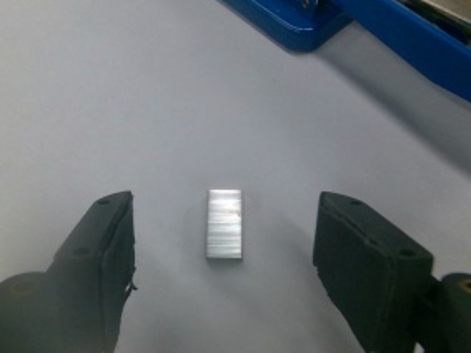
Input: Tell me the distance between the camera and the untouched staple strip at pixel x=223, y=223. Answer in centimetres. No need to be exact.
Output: 13cm
